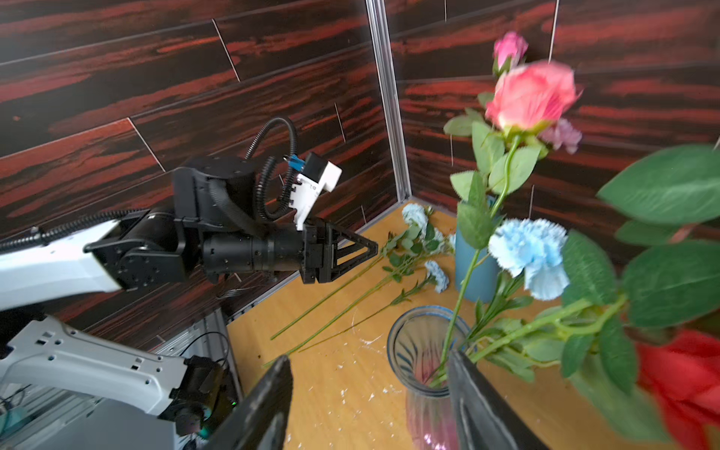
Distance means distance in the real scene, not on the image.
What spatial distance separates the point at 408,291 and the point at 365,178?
1.403 feet

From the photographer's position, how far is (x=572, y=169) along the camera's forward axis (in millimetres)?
507

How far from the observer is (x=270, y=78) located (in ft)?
2.06

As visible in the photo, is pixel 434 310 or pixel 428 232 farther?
pixel 428 232

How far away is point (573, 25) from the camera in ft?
1.34

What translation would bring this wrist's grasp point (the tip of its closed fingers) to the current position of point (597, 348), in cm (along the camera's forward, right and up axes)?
(5.2, 13.6, -1.8)

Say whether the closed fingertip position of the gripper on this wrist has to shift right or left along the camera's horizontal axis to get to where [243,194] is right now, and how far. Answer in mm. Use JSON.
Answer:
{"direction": "left", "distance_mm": 123}

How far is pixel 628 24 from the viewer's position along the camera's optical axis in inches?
14.27

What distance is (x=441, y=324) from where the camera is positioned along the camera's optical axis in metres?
0.33

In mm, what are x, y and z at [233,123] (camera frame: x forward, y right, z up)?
(614, -320, 225)

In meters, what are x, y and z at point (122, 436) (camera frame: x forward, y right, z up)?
(0.524, -0.503, -0.414)

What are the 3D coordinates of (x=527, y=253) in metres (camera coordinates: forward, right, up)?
(0.202, 0.131, -0.023)

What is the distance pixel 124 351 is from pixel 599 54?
84.2 centimetres

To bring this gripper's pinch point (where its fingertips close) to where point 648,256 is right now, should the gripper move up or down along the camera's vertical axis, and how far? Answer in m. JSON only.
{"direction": "up", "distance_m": 0.035}

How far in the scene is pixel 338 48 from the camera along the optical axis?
0.70 metres

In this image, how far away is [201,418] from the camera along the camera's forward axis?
40.8 centimetres

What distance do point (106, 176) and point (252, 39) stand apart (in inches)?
16.38

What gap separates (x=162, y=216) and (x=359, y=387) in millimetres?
423

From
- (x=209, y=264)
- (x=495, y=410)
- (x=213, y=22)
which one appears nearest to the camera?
(x=495, y=410)

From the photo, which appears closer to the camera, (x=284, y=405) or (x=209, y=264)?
(x=284, y=405)

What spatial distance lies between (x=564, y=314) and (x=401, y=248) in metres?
0.58

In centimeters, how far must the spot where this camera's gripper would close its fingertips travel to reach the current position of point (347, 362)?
48.7

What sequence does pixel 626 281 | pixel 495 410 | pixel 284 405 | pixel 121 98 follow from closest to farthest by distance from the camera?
pixel 495 410 → pixel 284 405 → pixel 626 281 → pixel 121 98

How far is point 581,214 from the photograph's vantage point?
20.97 inches

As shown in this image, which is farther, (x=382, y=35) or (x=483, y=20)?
(x=382, y=35)

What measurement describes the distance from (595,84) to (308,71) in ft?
2.02

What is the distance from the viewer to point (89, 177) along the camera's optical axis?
502mm
